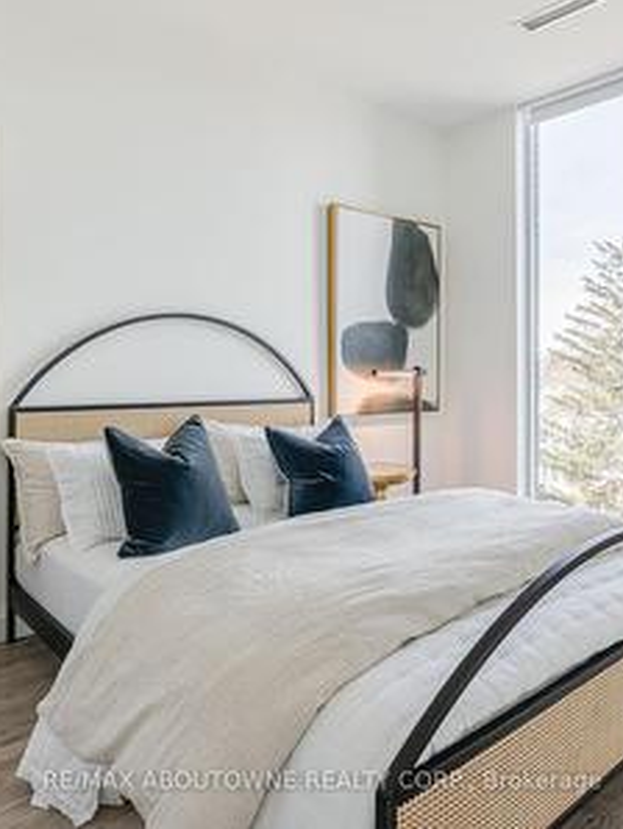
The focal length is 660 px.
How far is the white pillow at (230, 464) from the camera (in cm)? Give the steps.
Endpoints: (238, 424), (232, 503)
Actual size ≈ 35.6 cm
Size in pixels = √((238 − 232)² + (503 − 424)²) = 79 px
Distance = focal length × actual size / size in pixels = 660 × 35.6 / 79 = 297.4 cm
